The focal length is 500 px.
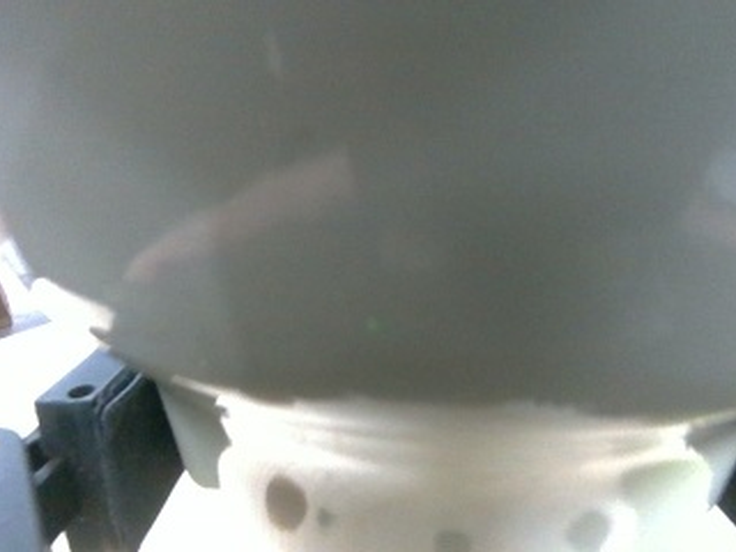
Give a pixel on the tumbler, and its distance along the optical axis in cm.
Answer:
(394,208), 4.2 cm

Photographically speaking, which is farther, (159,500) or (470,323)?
(159,500)

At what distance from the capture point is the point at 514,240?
42 millimetres

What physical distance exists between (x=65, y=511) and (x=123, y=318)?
0.104 feet

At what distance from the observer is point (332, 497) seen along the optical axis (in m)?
0.064

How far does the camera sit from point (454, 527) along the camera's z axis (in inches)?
2.42

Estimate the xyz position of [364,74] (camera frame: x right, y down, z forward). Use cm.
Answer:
(0.0, -1.6, 3.9)

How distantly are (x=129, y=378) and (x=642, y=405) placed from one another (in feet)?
0.231

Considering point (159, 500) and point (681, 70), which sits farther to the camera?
point (159, 500)

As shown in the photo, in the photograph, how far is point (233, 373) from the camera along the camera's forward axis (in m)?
0.055

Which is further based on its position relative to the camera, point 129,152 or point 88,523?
point 88,523

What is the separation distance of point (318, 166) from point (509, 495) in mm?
45

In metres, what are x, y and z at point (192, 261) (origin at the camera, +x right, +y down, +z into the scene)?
(-0.017, -0.001, 0.050)

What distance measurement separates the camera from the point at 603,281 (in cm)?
4.3

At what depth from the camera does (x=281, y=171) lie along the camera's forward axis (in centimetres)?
4.3

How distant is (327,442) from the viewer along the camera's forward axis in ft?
0.198

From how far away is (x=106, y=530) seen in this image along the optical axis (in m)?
0.071

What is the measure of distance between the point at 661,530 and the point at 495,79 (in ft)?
0.210
